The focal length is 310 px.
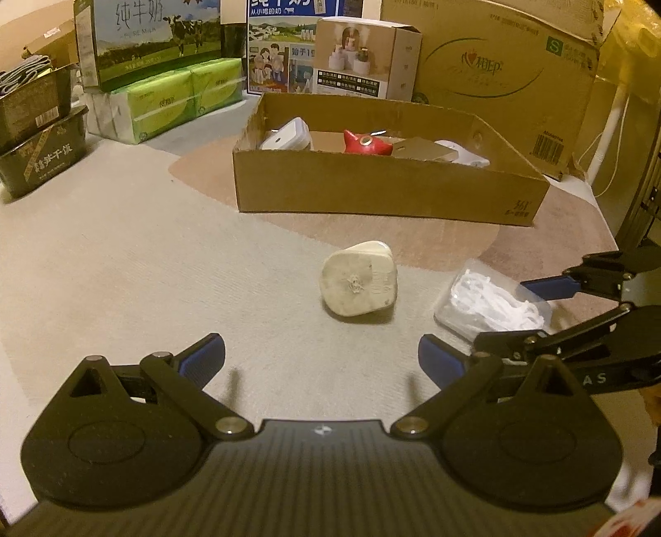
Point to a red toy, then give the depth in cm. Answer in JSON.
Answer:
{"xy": [366, 144], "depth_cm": 26.8}

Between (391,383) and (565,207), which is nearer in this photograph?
(391,383)

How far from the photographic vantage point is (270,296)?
0.719 feet

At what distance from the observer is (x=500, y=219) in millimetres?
304

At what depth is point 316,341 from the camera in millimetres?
195

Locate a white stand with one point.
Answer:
(607,136)

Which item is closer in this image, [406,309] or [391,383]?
[391,383]

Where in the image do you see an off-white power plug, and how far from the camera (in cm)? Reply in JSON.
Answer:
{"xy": [359, 279], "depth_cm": 19.3}

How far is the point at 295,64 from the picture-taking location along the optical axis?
1.689 ft

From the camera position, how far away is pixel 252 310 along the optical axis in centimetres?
20.9

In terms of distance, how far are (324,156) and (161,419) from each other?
0.23 meters

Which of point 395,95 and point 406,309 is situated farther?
point 395,95

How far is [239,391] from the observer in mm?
166

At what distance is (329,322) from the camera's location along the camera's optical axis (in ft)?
0.68

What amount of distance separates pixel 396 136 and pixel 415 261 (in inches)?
10.78

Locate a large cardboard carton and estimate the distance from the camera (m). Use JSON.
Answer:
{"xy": [495, 74], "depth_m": 0.387}

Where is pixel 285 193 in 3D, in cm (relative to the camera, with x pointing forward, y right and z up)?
(27.3, -3.4, 6.2)

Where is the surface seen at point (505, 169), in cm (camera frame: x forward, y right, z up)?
(35.1, 24.8, 12.5)

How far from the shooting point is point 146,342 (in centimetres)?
18.0

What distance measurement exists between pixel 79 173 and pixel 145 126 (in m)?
0.13

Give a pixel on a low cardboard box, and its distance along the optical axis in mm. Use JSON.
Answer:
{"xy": [388, 193], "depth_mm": 276}

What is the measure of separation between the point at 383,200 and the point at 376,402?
0.18 metres
